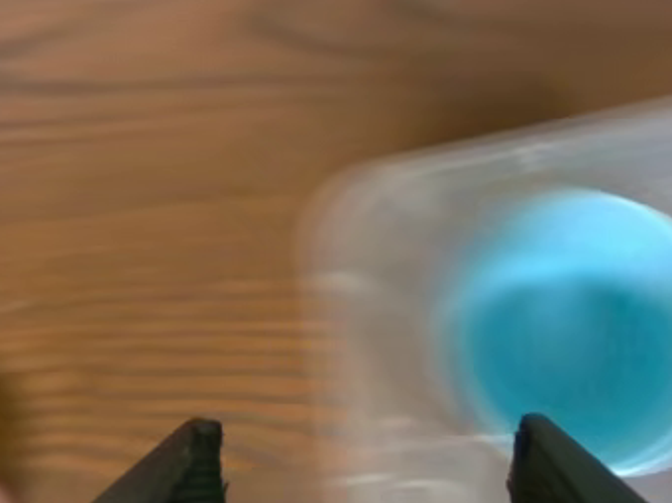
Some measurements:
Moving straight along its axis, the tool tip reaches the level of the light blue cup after 8.7 centimetres.
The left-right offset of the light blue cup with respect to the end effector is 7.1 centimetres to the right.
